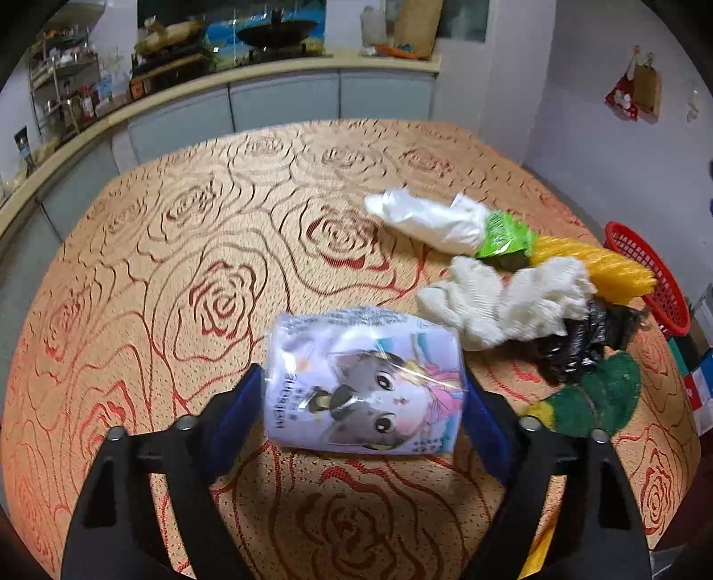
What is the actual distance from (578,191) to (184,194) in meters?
2.317

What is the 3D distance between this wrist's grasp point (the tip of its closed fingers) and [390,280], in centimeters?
6.0

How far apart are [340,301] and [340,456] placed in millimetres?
83

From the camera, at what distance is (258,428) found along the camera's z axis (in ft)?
0.352

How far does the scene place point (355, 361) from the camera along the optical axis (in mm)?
93

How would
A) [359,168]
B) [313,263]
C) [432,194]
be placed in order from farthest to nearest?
[359,168]
[432,194]
[313,263]

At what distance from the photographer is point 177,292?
154 mm

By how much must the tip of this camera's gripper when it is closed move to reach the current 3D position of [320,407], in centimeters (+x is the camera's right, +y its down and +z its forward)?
(-1.2, 0.3, -4.3)

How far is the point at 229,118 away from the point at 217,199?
70.2 cm

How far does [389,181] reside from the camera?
243 mm

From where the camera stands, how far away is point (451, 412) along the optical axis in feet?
0.295

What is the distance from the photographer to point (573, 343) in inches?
4.15

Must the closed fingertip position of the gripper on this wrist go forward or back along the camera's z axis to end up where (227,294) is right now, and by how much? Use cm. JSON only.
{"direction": "forward", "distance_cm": 2.4}

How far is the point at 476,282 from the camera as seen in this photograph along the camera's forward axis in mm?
114

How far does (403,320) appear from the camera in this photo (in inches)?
4.13

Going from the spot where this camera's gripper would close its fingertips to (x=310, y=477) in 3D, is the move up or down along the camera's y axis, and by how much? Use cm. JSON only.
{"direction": "down", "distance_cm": 4.1}

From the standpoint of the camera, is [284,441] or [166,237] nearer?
[284,441]

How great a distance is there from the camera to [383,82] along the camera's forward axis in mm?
742

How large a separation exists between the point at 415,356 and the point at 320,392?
3.6 centimetres

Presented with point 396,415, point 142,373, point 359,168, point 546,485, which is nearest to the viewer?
point 546,485

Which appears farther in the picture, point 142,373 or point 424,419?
point 142,373

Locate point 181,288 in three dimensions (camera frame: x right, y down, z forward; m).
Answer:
(-0.116, -0.005, 0.156)

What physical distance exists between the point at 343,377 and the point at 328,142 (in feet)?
1.031

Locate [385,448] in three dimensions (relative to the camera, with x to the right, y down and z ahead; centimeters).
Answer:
(1.1, 5.5, 8.9)

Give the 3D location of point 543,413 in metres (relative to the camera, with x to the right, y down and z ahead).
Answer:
(0.076, 0.047, 0.085)

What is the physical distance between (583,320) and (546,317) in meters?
0.033
